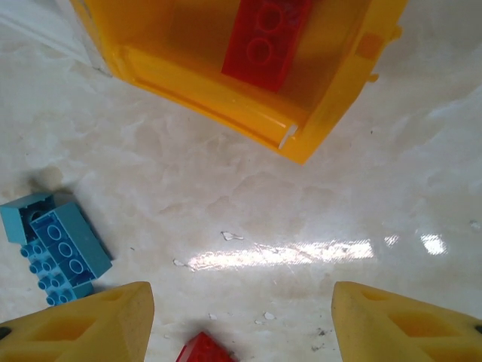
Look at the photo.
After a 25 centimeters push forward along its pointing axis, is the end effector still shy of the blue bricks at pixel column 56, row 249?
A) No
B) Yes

A

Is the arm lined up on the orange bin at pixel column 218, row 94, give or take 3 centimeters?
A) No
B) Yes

A

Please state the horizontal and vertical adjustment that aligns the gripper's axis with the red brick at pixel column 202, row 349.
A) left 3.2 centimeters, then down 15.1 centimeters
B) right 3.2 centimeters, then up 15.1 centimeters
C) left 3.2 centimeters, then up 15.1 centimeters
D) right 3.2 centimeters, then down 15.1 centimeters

A

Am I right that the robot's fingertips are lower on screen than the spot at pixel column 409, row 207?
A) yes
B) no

A

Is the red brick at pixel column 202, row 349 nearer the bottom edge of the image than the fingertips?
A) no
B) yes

B

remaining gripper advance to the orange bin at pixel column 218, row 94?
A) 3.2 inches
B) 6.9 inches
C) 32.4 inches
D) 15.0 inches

A

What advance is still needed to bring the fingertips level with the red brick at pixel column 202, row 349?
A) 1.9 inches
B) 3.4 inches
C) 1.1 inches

B

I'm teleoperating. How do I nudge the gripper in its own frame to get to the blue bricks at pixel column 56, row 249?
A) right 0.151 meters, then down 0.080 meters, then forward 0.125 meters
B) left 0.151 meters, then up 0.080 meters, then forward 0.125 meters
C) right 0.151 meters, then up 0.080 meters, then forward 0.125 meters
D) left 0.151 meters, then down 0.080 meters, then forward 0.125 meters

D

